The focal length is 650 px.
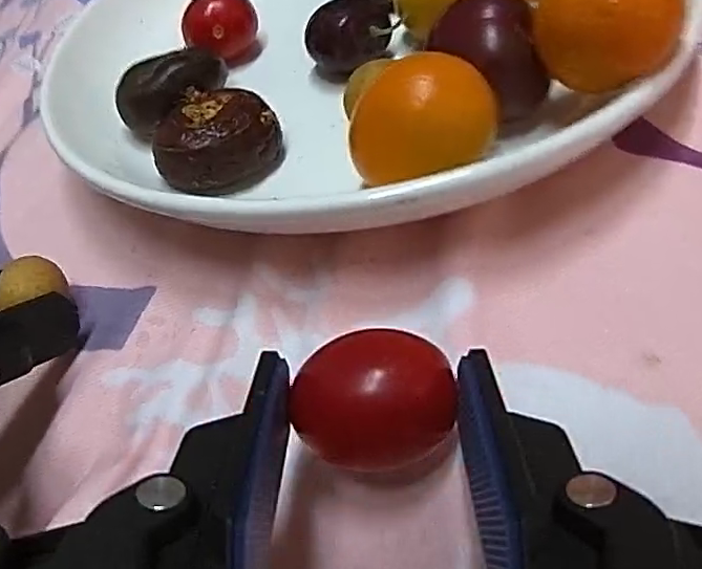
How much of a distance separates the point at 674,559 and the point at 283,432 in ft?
0.244

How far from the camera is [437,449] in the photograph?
14.3 centimetres

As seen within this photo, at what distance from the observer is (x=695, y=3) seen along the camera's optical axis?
168 millimetres

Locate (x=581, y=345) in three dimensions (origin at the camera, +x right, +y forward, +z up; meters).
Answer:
(0.056, 0.150, -0.016)

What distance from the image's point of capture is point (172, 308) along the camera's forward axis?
0.608ft

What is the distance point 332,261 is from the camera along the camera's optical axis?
0.597 ft

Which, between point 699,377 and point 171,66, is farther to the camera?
point 171,66

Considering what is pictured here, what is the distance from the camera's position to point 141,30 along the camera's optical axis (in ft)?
0.887

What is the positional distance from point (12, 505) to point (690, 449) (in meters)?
0.173

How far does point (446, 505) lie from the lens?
0.134m

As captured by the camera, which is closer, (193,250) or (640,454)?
(640,454)

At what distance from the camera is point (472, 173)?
142 millimetres

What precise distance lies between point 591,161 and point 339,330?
9.1cm

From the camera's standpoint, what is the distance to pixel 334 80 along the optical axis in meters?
0.227

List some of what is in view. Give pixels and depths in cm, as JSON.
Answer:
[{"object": "red tomato", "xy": [373, 398], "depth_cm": 12.0}]

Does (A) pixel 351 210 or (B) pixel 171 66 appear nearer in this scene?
(A) pixel 351 210

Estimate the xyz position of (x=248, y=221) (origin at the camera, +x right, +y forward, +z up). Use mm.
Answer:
(-25, 157, 15)

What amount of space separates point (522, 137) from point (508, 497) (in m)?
0.124
